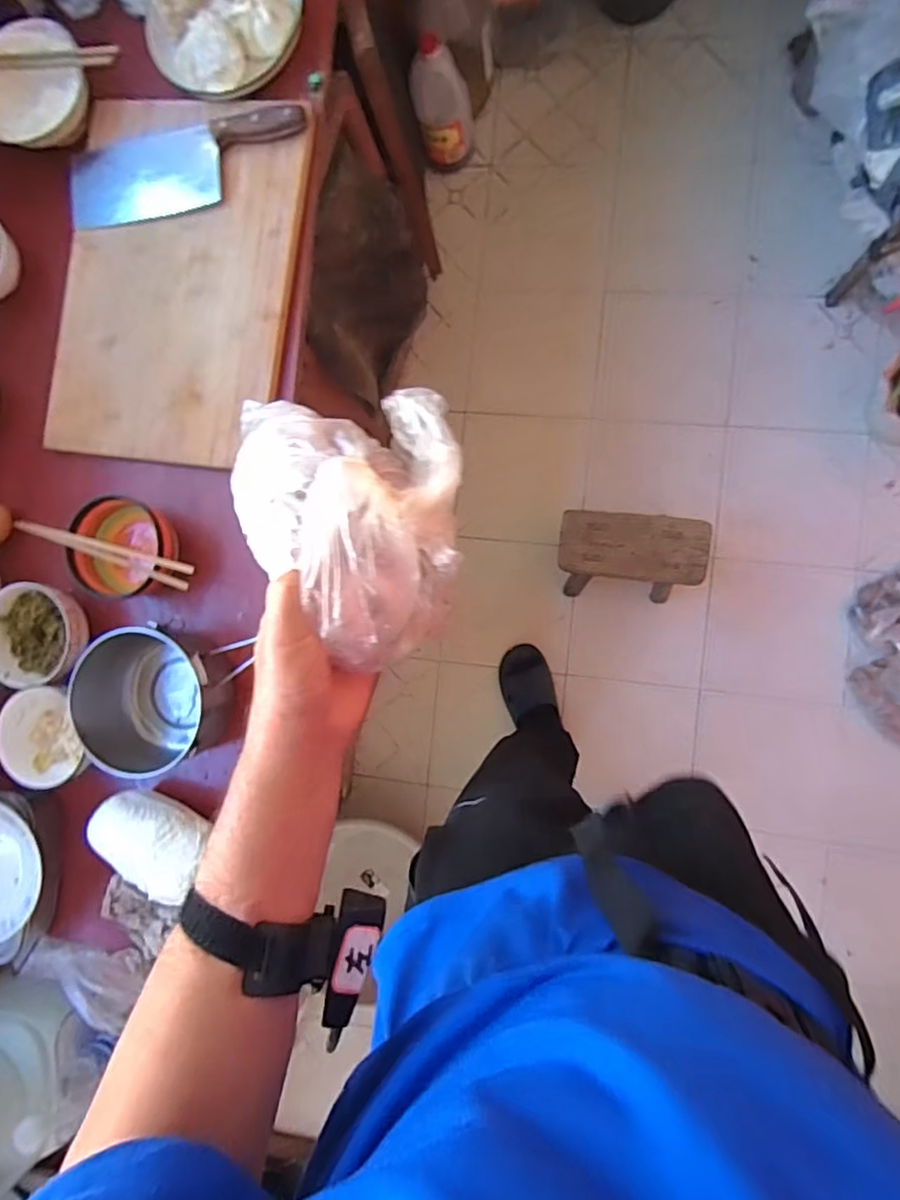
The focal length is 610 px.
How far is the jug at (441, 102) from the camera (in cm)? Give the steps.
Opposite edges: (423, 33), (459, 168)
True size: about 31.9 cm
Apparent size = sqrt((459 - 423)^2 + (168 - 33)^2) = 140 px
Depth = focal length * true size / apparent size = 610 * 31.9 / 140 = 139.0 cm
